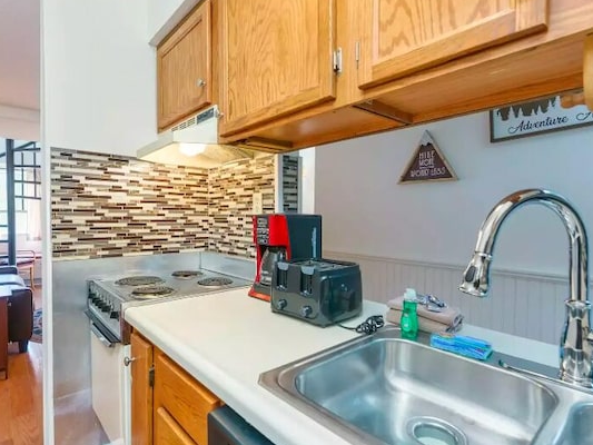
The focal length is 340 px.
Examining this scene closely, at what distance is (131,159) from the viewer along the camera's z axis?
168cm

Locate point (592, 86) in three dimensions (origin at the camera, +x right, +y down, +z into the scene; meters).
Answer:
(0.51, -0.23, 0.58)

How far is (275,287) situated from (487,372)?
62cm

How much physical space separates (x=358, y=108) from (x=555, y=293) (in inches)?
68.0

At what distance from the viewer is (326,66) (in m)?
0.91

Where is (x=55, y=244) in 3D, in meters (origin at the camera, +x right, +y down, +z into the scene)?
(-1.04, 0.09, 1.47)

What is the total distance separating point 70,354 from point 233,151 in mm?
1152

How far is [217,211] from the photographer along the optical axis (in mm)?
1884

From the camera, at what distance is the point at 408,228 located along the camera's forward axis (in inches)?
104

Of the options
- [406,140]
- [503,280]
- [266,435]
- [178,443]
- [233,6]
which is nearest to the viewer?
[266,435]

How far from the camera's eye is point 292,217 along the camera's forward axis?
49.1 inches

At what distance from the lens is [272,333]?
0.94 meters

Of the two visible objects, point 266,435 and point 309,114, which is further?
point 309,114

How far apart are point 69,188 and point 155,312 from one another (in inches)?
31.2

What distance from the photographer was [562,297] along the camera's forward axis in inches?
73.5

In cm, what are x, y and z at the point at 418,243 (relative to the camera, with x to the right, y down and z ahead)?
(92, 16, 257)

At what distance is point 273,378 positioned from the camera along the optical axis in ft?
2.22

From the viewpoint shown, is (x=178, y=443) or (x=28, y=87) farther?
(x=28, y=87)

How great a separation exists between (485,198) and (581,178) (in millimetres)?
499

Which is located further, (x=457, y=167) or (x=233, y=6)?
(x=457, y=167)

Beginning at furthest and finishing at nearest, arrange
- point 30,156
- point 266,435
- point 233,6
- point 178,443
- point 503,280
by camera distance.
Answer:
1. point 30,156
2. point 503,280
3. point 233,6
4. point 178,443
5. point 266,435

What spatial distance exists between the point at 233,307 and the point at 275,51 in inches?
33.1

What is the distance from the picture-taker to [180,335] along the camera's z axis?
0.91 m
